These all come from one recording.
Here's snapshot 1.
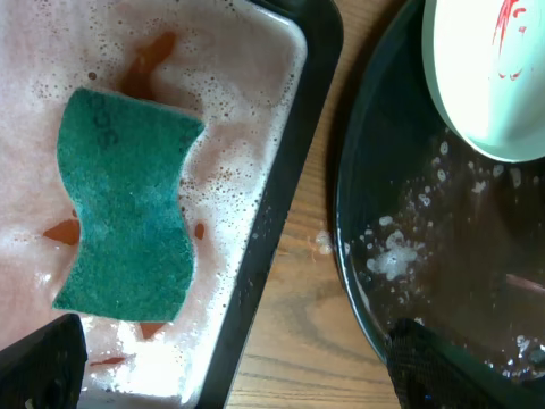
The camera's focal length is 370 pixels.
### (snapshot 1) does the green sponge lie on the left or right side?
Left

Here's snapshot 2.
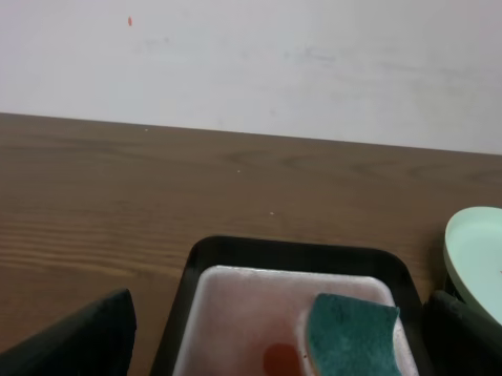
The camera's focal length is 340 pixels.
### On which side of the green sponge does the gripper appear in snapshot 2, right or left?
Left

